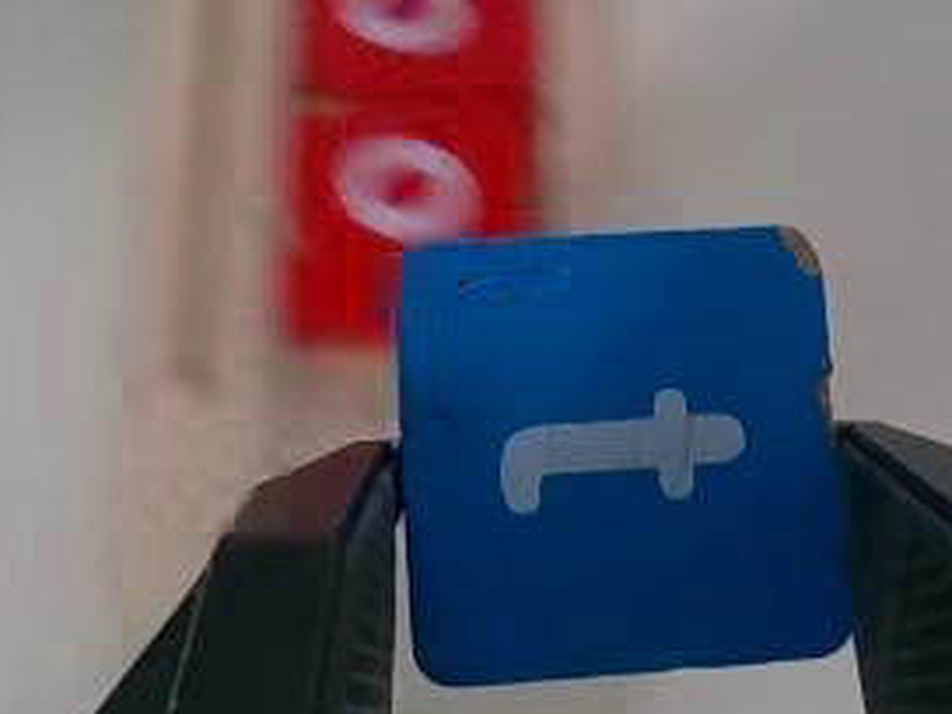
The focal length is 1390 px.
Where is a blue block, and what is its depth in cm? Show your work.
Position in the image: (621, 477)
Endpoints: (606, 240), (634, 669)
Apparent span = √((634 − 606)² + (669 − 240)²) = 430 px
True span ≈ 3.1 cm
Distance from the camera = focal length × true span / apparent span = 1390 × 3.1 / 430 = 10.0 cm
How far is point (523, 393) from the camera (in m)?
0.099
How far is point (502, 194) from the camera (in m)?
0.183
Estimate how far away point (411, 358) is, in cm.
9.9
